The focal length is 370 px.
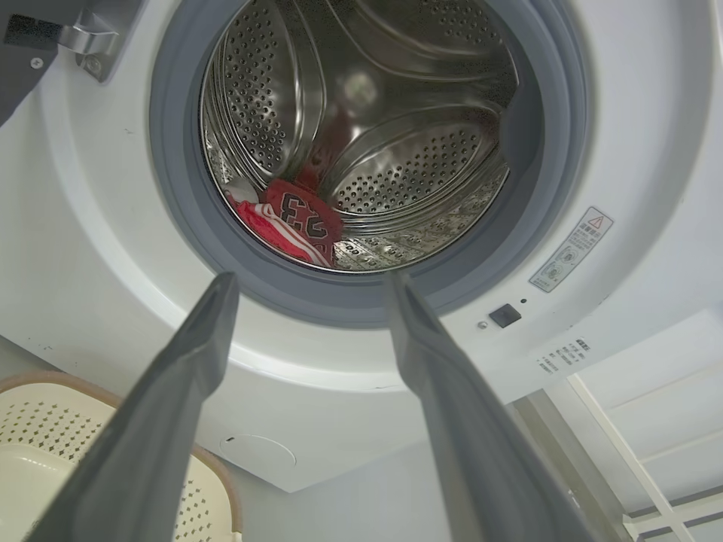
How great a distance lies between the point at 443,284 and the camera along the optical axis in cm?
37.4

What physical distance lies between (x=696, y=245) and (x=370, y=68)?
48.4 centimetres

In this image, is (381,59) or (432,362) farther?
(381,59)

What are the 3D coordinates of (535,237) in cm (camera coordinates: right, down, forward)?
(14.7, -2.9, 33.2)

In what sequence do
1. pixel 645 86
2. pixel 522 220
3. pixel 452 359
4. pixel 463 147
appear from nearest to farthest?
pixel 452 359, pixel 645 86, pixel 522 220, pixel 463 147

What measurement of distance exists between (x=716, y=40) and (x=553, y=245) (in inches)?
6.57

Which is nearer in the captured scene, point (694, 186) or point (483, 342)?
point (694, 186)

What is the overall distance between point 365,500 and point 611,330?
0.596 m

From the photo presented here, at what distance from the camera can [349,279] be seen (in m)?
0.435

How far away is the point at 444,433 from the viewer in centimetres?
7.1

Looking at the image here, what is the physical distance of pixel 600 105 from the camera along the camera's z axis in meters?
0.270

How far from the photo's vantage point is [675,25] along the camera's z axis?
23.6cm

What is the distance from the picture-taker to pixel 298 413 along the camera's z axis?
0.463 m

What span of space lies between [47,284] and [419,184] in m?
0.596

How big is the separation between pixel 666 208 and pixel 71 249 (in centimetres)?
51.4

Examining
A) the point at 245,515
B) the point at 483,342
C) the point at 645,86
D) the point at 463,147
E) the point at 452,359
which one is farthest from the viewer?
the point at 463,147

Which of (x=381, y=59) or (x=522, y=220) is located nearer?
(x=522, y=220)

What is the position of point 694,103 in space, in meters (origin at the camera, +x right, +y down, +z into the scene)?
(0.221, -0.111, 0.257)

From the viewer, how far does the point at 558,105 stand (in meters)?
0.268

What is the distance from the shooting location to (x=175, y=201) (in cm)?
31.8

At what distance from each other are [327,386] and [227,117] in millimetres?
500

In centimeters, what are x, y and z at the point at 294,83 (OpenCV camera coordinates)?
(-11.3, -31.8, 60.9)

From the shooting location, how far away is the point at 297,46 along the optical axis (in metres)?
0.576
